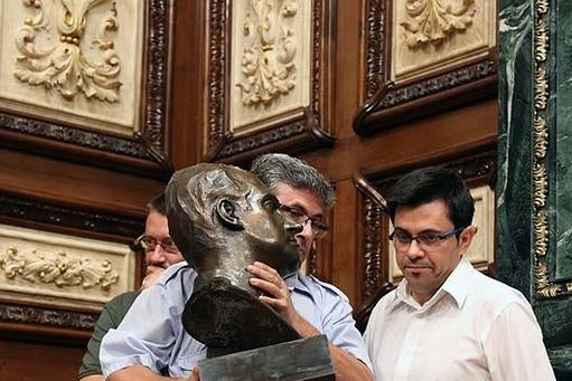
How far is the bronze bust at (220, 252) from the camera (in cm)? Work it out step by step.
Endpoints: (221, 164), (221, 356)
Actual span ≈ 32.6 cm
Apparent span = 356 - 164 = 192 px
Focal length ≈ 1340 px
Distance from the camera = focal length × actual span / apparent span = 1340 × 32.6 / 192 = 227.5 cm
